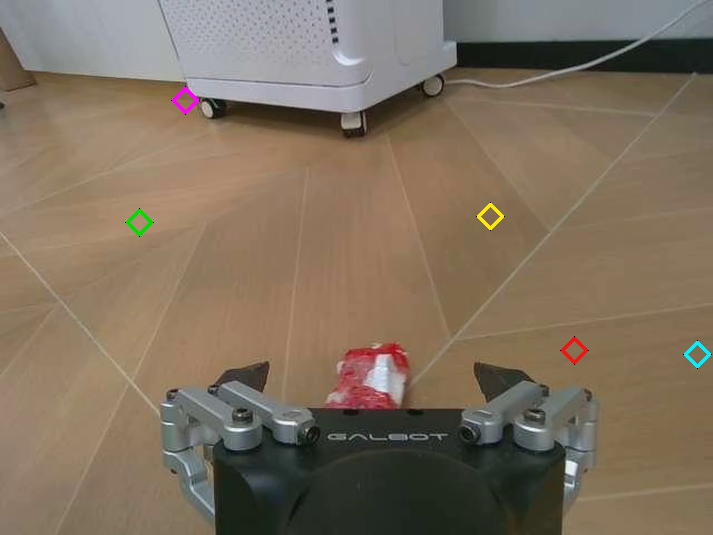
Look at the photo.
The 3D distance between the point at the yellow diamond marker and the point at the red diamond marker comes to 218 millimetres.
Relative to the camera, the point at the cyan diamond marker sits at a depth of 317 millimetres.
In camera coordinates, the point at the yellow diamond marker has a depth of 516 millimetres.
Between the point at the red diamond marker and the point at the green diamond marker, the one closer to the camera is the point at the red diamond marker.
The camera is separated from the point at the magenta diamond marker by 1284 millimetres.
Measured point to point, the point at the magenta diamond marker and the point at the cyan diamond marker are 1345 millimetres apart.
